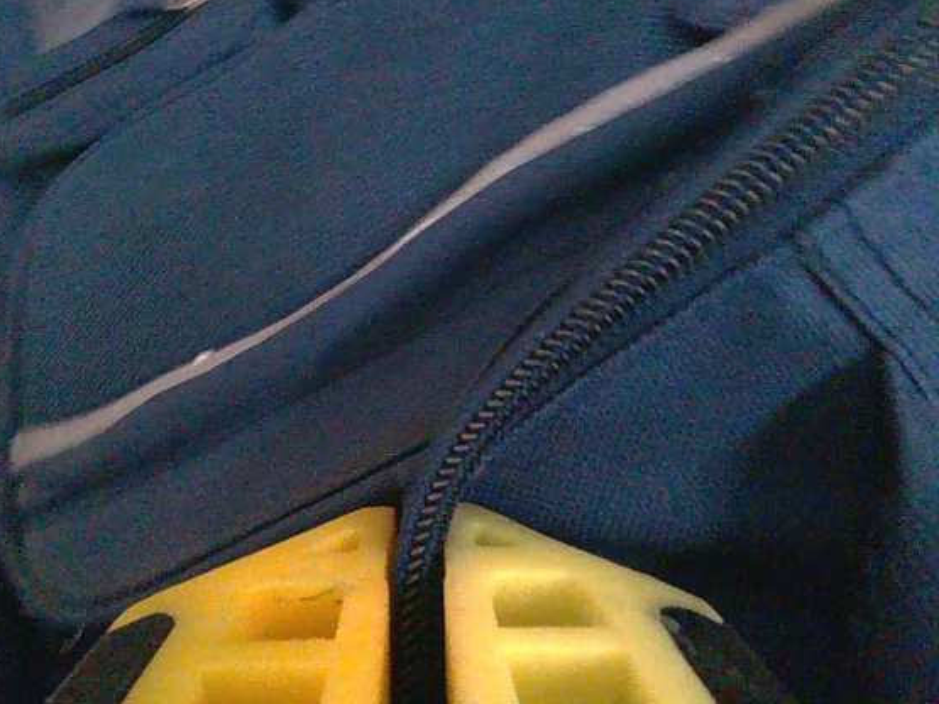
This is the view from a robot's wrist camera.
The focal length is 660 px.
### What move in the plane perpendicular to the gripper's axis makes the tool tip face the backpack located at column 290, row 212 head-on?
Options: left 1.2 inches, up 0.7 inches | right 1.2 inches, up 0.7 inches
left 1.2 inches, up 0.7 inches

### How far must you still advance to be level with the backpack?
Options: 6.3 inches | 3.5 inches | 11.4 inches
3.5 inches

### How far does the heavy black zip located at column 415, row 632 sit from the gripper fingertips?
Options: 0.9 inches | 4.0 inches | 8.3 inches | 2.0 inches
0.9 inches

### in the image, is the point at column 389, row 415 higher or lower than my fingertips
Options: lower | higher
higher

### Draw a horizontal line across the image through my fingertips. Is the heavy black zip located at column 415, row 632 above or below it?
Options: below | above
below

